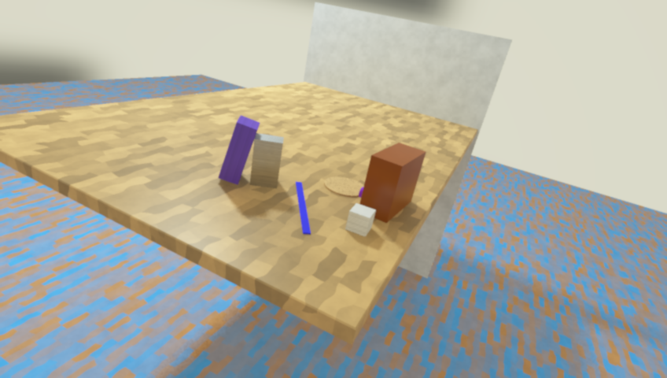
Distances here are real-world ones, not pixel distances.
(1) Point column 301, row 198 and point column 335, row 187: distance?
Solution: 11.2 cm.
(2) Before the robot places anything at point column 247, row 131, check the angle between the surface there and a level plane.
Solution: 89 deg.
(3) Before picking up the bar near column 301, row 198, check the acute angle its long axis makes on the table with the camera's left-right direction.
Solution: 81 deg.
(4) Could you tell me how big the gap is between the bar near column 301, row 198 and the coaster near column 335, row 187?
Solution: 5.5 cm.
